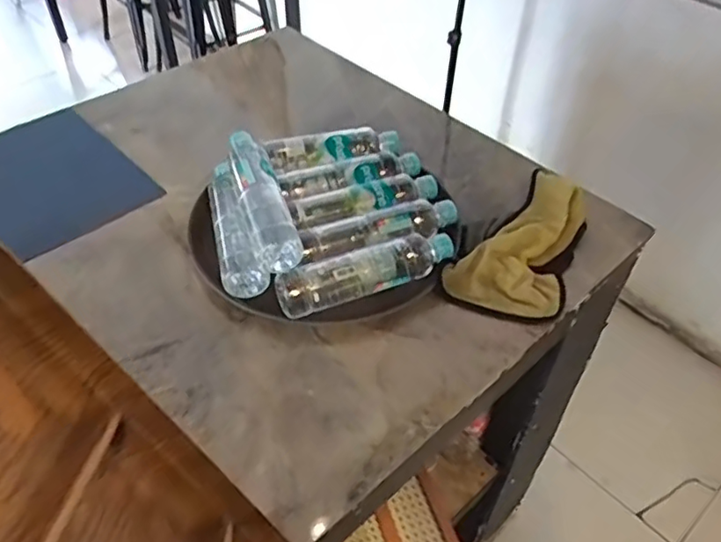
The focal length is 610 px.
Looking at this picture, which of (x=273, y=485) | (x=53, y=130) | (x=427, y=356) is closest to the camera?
(x=273, y=485)

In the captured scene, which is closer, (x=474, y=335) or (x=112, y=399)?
(x=112, y=399)

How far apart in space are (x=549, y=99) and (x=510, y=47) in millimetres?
266

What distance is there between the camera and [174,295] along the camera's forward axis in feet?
2.405

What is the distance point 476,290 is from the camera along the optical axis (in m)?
0.734

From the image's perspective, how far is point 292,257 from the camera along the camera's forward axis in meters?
0.687

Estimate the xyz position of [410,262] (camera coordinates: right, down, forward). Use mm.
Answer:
(62, -10, 757)

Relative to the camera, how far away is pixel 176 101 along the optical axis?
3.741 ft

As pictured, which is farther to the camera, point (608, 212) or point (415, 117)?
point (415, 117)

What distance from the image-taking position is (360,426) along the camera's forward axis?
0.609 metres

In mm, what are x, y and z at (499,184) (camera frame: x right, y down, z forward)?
(210, -130, 918)

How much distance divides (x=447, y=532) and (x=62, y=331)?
0.678 m

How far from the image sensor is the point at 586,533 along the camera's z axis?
1.431m

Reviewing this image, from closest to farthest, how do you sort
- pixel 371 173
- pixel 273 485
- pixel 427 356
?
pixel 273 485 → pixel 427 356 → pixel 371 173

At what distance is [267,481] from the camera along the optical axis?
562 millimetres

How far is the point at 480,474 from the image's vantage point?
106.0 centimetres

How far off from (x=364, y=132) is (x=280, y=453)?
0.483m

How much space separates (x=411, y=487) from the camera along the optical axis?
0.893 meters

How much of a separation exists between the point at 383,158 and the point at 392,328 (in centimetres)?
28.1

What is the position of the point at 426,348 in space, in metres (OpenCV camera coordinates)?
(0.075, 0.088, 0.690)

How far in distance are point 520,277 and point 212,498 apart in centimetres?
46.0

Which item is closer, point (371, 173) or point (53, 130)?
point (371, 173)

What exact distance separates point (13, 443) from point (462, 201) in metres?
0.697
